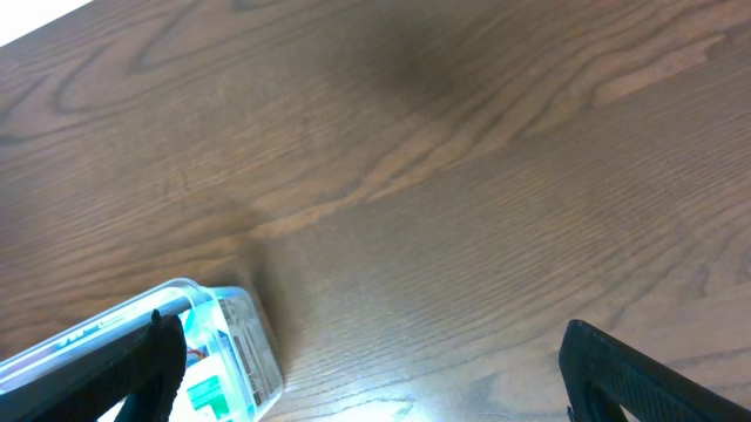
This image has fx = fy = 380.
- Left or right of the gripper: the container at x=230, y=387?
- The container at x=230, y=387? left.
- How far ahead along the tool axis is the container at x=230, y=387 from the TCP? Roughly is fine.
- Still 14 centimetres.
